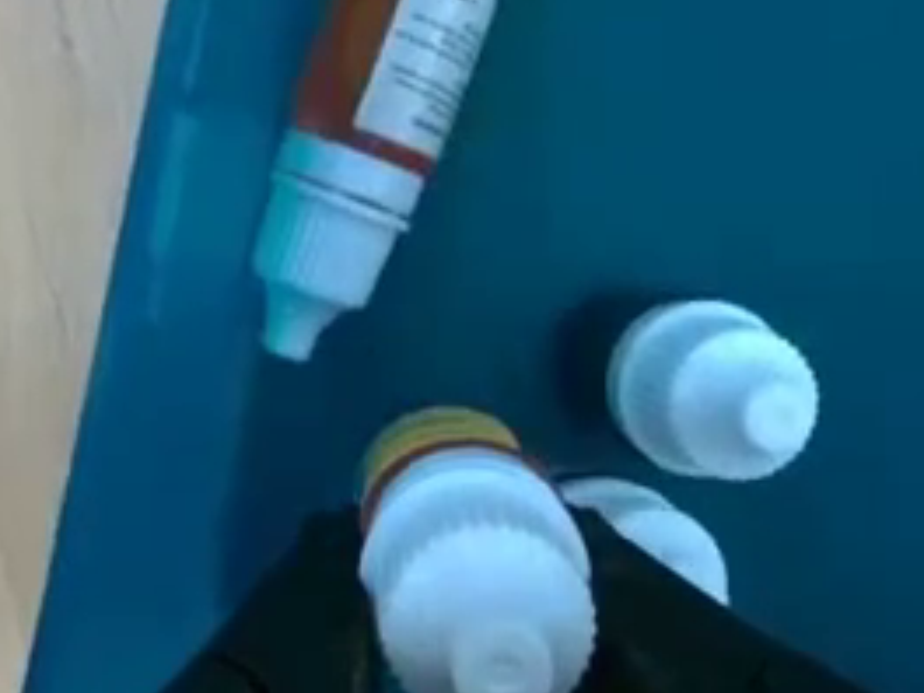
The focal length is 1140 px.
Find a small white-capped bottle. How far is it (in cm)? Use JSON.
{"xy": [477, 561], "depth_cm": 7.6}
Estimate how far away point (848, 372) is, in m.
0.143
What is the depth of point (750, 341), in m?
0.120
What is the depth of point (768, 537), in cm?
14.4
